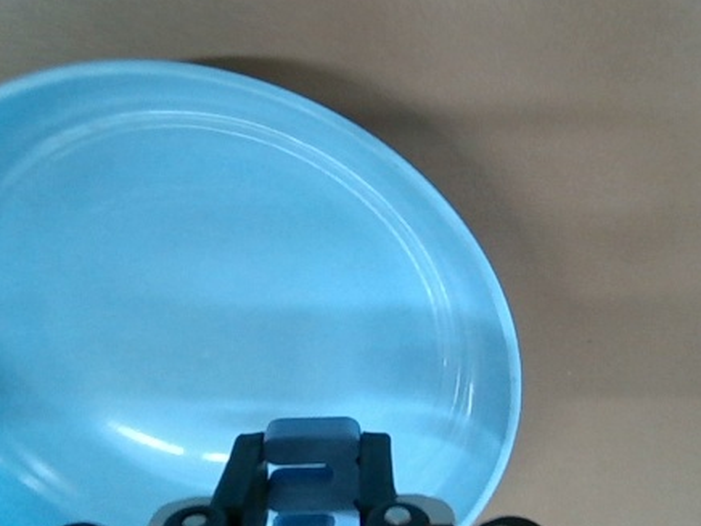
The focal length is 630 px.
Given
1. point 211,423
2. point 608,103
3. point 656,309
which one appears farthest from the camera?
point 211,423

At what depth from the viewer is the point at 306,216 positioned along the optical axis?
7.04 inches

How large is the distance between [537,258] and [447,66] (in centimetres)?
6.2

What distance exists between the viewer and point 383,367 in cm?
19.9

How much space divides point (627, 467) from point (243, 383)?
135 mm

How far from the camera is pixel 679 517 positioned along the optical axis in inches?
8.84

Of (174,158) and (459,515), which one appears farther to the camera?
(459,515)

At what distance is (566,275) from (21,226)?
0.163 meters

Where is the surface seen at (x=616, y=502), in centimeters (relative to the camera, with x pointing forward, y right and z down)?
(22.4, 9.5, 8.5)

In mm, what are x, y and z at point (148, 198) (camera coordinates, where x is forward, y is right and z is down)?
(181, -59, -19)

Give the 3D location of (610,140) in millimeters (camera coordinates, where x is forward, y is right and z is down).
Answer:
(167, 70, -33)

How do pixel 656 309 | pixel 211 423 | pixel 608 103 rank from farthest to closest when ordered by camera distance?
pixel 211 423 > pixel 656 309 > pixel 608 103

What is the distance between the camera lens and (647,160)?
0.553ft

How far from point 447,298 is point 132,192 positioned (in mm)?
96

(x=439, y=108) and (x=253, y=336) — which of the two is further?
(x=253, y=336)

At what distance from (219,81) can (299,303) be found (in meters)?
0.073

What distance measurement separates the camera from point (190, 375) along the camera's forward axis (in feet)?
0.685

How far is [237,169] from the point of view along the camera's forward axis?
0.569 ft

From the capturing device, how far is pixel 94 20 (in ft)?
0.536

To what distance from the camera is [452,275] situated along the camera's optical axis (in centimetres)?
17.5

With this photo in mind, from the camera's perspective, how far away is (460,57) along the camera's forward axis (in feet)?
0.526

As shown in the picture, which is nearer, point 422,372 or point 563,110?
point 563,110

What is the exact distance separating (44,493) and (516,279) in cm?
18.4
